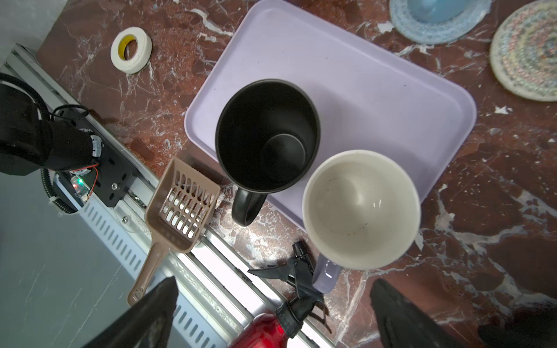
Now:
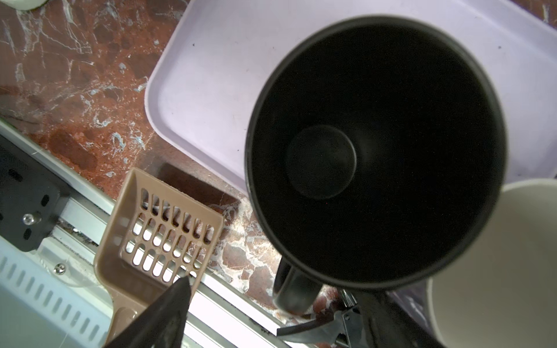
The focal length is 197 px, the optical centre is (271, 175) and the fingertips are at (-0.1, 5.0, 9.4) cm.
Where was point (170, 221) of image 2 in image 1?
[191, 193]
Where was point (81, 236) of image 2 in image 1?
[139, 202]
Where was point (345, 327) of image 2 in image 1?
[293, 270]
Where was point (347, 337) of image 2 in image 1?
[295, 278]
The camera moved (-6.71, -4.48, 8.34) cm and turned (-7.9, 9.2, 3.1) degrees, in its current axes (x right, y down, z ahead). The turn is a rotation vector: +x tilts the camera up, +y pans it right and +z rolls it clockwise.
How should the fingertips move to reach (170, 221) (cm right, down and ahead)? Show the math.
Same point in image 1: (191, 193)
Lens distortion: small
Corrected for the turn = (191, 193) rotated by (7.9, -9.2, -3.1) degrees = (152, 172)
Parallax in y = 172 - 221 = -49 px
Pixels from centre = 172 - 175 = -3 px
Depth = (focal length * move down - pixels from centre * move ahead) / parallax = (197 * (-4.48) - (-3) * 8.34) / (-49) = (-882.56 - (-25.02)) / (-49) = -857.54 / (-49) = 17.5 cm
Right of the camera: about -8.9 cm
Down from the camera: about 3.8 cm
Offset = (right, down, depth) - fingertips = (-8.9, 3.8, 17.5) - (-0.1, 5.0, 9.4) = (-8.8, -1.2, 8.1) cm
Between the fingers? no
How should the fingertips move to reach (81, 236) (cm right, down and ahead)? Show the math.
Same point in image 1: (139, 202)
Lens distortion: small
Corrected for the turn = (139, 202) rotated by (7.9, -9.2, -3.1) degrees = (91, 185)
Parallax in y = 185 - 236 = -51 px
Pixels from centre = 185 - 175 = 10 px
Depth = (focal length * move down - pixels from centre * move ahead) / parallax = (197 * (-4.48) - 10 * 8.34) / (-51) = (-882.56 - 83.4) / (-51) = -965.96 / (-51) = 18.9 cm
Right of the camera: about -18.3 cm
Down from the camera: about 5.5 cm
Offset = (right, down, depth) - fingertips = (-18.3, 5.5, 18.9) - (-0.1, 5.0, 9.4) = (-18.2, 0.5, 9.5) cm
Between the fingers? no
